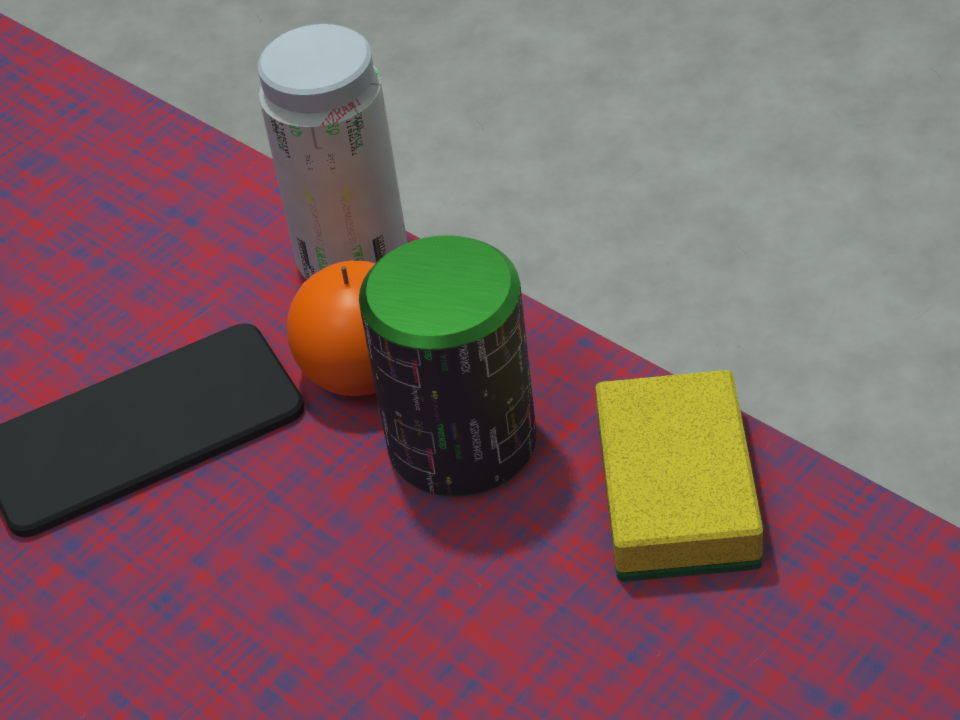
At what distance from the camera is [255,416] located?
0.950 m

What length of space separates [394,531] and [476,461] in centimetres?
5.3

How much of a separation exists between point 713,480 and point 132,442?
0.960 feet

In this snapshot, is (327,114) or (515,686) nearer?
(515,686)

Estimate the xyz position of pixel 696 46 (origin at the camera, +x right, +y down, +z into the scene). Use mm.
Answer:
(251, -364, 2189)

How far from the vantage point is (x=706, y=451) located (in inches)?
34.62

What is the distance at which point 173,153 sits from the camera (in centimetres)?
111.6

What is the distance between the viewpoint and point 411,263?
2.846 feet

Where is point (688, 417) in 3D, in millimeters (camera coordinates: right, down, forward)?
(99, 27, 895)

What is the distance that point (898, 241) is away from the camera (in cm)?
193.1

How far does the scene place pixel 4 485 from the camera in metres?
0.933

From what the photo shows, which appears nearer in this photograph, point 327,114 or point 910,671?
point 910,671

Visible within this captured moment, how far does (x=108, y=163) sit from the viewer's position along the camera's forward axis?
1116 millimetres

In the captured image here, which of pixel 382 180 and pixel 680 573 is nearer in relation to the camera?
pixel 680 573

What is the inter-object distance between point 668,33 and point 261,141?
0.493 m

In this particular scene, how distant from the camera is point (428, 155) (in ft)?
6.880

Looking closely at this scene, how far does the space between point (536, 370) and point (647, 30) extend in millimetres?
1325
